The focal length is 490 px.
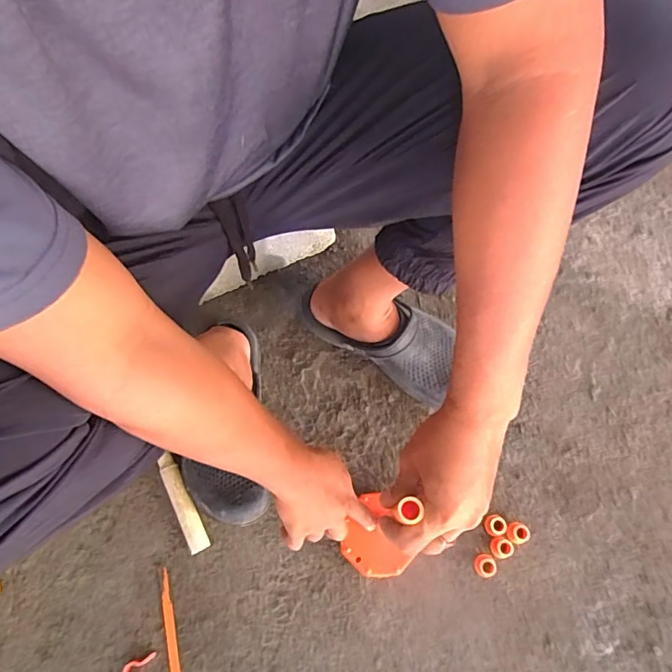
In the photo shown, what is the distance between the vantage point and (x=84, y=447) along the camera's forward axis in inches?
13.32

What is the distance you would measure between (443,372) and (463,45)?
46.7 centimetres

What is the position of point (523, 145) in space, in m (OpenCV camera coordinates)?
(0.109, -0.111, 0.284)

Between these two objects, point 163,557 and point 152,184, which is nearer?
point 152,184

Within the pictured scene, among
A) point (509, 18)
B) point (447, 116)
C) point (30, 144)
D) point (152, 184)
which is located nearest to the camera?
point (30, 144)

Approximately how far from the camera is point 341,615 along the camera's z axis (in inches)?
24.90

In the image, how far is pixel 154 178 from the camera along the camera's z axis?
1.003 ft

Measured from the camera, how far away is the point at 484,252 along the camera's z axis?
32.6 cm

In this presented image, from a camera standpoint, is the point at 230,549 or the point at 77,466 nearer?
the point at 77,466

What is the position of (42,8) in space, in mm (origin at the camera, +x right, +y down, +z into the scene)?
(-123, -138, 206)

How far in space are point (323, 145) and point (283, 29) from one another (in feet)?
0.486

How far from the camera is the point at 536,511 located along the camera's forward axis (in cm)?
67.4

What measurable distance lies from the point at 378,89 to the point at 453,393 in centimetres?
25.6

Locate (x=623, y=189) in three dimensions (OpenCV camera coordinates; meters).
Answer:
(0.227, -0.115, 0.386)

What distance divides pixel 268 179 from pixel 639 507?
647 millimetres

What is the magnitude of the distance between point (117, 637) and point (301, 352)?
1.459 feet

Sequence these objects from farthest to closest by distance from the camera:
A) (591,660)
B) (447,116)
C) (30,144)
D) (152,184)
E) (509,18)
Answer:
(591,660), (447,116), (152,184), (509,18), (30,144)

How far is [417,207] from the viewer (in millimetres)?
433

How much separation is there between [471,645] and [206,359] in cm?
51.9

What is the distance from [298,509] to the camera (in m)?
0.509

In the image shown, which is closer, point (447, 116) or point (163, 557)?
point (447, 116)

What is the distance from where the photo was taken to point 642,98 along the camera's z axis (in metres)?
0.325

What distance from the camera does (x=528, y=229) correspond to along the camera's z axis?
30.8 centimetres
